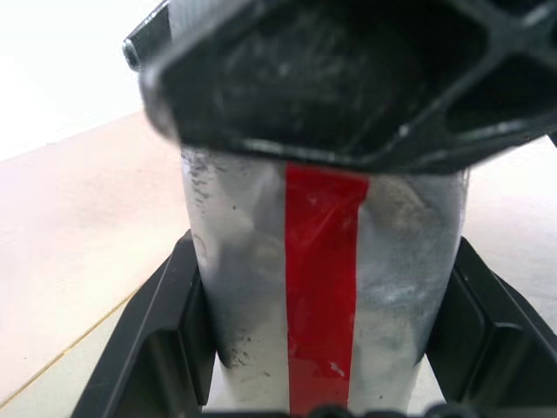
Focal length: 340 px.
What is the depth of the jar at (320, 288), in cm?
6.3
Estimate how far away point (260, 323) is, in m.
0.062
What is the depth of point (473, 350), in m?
0.060
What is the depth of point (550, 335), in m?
0.056
